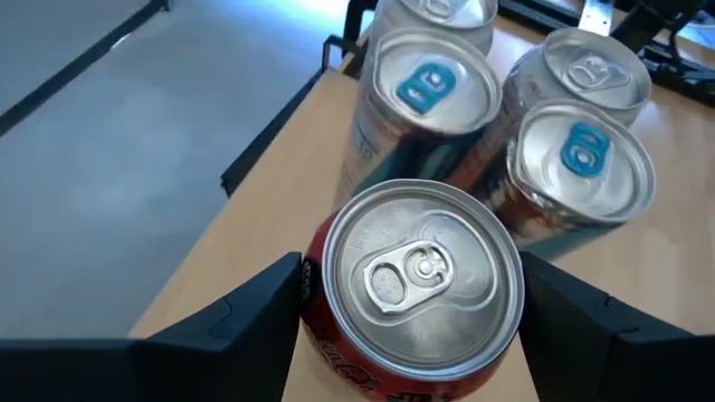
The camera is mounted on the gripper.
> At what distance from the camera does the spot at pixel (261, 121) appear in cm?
145.1
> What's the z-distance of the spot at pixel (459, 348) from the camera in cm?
8.2
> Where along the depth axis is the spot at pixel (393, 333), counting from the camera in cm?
8.3
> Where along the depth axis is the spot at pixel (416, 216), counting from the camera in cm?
9.5
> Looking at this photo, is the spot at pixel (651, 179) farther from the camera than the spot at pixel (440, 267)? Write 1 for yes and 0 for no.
1
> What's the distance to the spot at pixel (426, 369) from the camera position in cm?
8.1
